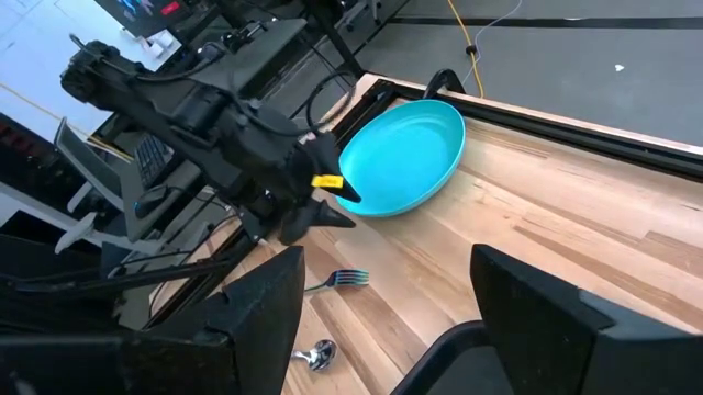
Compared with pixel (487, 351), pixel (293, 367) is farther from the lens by 12.6 cm.
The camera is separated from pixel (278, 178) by 43.6 cm.
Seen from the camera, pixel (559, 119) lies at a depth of 50.6 cm.
